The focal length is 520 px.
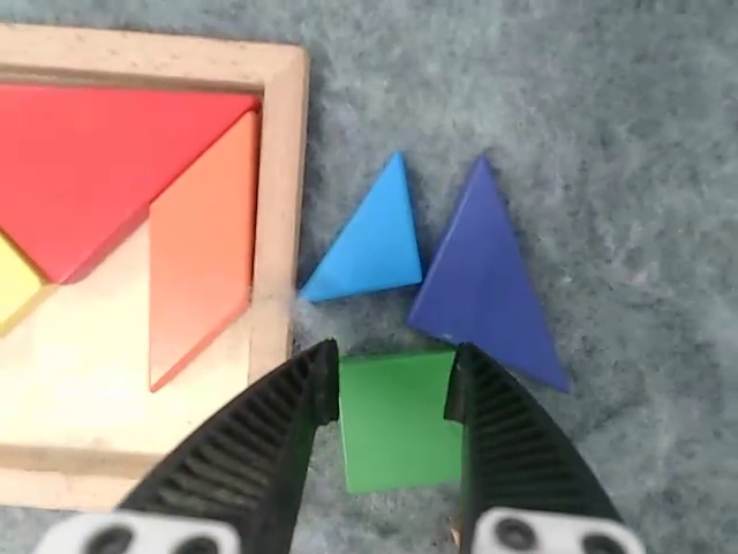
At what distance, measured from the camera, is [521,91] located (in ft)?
0.452

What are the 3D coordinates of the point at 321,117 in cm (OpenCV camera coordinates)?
(-1.1, -4.0, 13.8)

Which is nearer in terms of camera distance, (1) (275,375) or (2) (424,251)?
(1) (275,375)

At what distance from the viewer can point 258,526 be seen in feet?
0.248

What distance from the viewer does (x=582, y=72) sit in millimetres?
138

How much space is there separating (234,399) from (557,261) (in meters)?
0.091

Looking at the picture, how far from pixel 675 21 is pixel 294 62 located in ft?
0.326

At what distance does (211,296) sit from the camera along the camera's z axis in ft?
0.435

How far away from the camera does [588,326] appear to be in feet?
0.471

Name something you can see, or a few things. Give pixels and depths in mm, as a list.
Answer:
- green square (399, 421): 137 mm

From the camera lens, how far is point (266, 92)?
128 millimetres

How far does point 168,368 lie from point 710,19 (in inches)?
6.60

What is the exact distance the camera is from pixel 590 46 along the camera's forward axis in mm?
137

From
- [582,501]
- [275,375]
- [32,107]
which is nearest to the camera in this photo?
[582,501]

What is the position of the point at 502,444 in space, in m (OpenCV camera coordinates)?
(0.024, 0.031, 0.092)

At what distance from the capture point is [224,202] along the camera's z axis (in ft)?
0.428

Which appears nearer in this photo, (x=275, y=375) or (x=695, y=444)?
(x=275, y=375)

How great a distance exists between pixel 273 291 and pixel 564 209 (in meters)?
0.080
